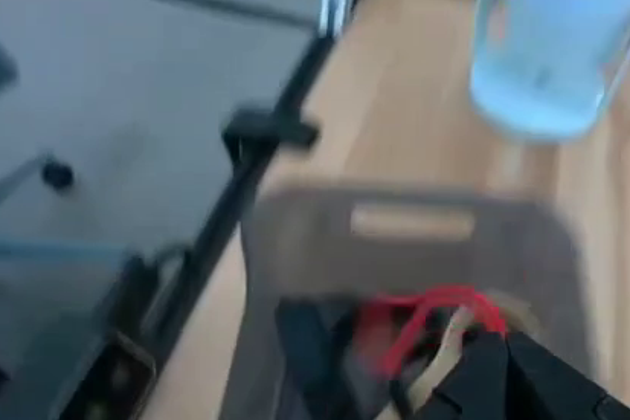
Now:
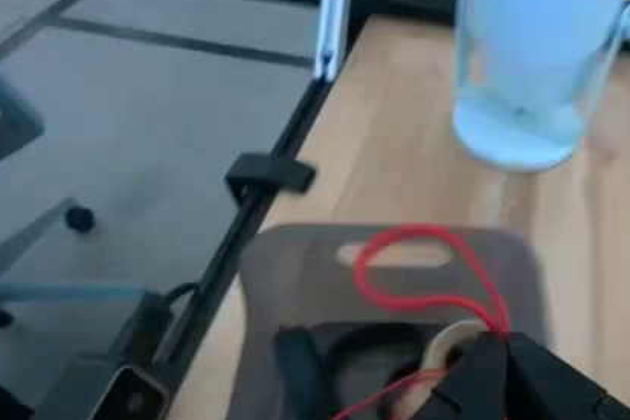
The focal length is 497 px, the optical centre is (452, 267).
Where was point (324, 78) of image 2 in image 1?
[330, 30]
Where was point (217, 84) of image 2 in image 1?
[206, 40]
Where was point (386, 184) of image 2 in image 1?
[397, 147]
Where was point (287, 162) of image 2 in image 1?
[288, 119]
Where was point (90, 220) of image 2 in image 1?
[70, 177]
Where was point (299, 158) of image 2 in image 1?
[301, 115]
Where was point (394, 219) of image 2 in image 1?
[405, 185]
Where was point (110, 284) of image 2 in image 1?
[90, 245]
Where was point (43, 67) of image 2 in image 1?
[17, 11]
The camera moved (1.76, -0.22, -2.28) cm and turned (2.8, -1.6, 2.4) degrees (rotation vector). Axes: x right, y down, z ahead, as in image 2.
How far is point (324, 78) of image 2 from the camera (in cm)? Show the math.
Same point in image 1: (330, 30)
Lens distortion: small
Without the rotation = (330, 30) rotated by (-2.8, 1.6, -2.4) degrees = (338, 65)
Parallax in x = 338 - 324 = 14 px
Pixels from centre = 338 - 452 = -114 px
Depth = (focal length * move right - pixels from centre * move ahead) / parallax = (497 * 1.76 - (-114) * (-2.28)) / 14 = (874.72 - 259.92) / 14 = 614.8 / 14 = 43.9 cm
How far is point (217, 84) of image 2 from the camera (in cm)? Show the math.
Same point in image 1: (206, 40)
Lens distortion: small
Without the rotation = (206, 40) rotated by (-2.8, 1.6, -2.4) degrees = (219, 81)
Parallax in y = 81 - 84 = -3 px, too small to triangulate
Depth ~ 165.5 cm
